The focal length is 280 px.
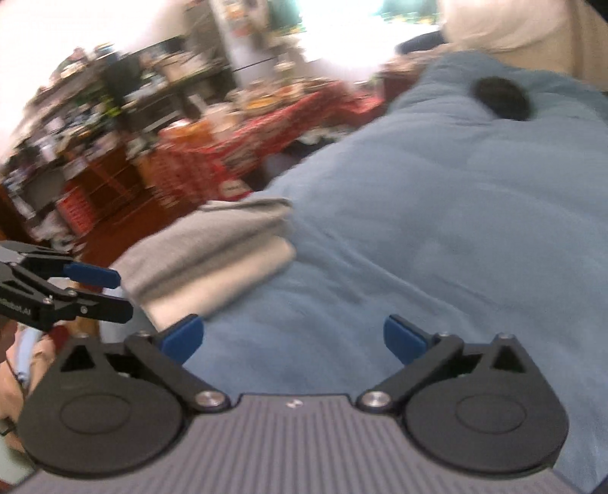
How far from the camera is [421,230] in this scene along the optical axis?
1.279 feet

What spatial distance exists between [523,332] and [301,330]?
0.262 metres

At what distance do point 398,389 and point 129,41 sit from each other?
142.67 inches

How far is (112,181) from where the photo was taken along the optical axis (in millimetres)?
2300

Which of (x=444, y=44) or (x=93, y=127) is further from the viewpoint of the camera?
(x=93, y=127)

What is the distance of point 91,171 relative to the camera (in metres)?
2.178

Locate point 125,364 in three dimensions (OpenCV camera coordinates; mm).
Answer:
(-52, 35, 74)

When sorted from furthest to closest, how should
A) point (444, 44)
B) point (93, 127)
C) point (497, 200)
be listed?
point (93, 127) → point (444, 44) → point (497, 200)

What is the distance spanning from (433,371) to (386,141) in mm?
626

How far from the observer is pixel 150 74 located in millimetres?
2290

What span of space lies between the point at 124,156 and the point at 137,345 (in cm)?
293.0

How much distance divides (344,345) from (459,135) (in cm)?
60.6

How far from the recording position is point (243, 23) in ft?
7.605

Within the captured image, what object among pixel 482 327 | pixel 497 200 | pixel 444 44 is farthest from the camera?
pixel 444 44

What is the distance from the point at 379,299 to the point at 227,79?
307.0 centimetres

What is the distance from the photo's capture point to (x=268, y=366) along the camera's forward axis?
0.295 meters

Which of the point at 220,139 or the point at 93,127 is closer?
the point at 220,139

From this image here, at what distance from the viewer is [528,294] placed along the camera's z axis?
251 mm

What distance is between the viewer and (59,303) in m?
0.216

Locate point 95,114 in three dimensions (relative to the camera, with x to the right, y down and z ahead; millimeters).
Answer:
(-1956, -1397, 2108)

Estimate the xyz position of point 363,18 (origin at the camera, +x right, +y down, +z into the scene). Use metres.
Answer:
(0.661, -2.166, 1.891)

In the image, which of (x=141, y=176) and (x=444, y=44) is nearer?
(x=444, y=44)

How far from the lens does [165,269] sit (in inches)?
12.36
